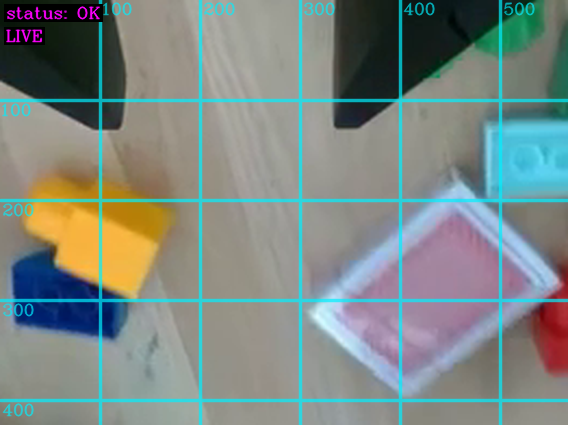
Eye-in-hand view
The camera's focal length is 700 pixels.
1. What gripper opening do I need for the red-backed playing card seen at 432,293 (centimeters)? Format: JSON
{"value_cm": 9.1}
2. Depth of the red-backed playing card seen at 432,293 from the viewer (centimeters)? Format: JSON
{"value_cm": 30.5}
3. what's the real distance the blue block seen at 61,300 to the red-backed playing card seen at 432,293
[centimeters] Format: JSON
{"value_cm": 16.4}
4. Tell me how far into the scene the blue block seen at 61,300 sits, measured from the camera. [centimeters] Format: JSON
{"value_cm": 31.3}
